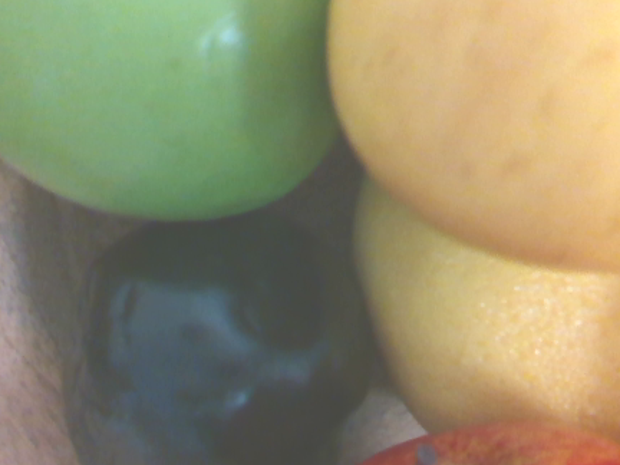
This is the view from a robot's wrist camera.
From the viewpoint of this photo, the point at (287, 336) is 14 centimetres away.
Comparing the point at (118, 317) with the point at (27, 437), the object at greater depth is the point at (27, 437).
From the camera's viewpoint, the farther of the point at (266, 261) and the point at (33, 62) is the point at (266, 261).
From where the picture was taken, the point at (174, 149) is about 12 centimetres away.
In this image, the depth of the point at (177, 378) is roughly 14 centimetres.
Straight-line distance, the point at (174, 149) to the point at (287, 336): 4 centimetres.
